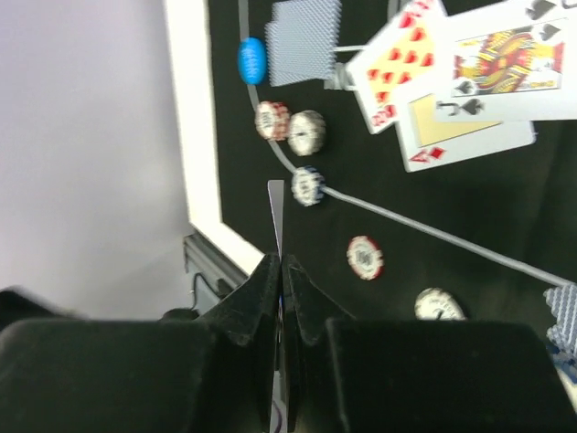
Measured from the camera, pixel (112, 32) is 618 mm away.
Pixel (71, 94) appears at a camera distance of 613 mm.
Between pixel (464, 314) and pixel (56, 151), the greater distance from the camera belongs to pixel (56, 151).
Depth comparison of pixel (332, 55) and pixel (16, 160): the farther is pixel (16, 160).
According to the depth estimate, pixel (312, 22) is 319 mm from the camera.
